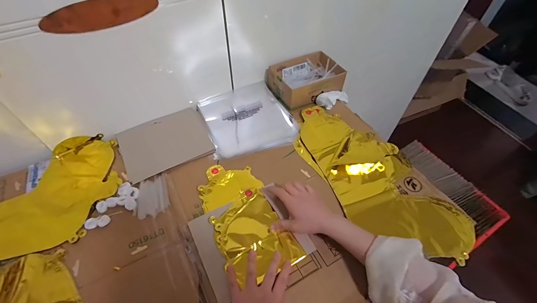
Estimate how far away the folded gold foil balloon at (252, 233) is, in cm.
52.6
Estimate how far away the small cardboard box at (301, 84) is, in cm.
73.3
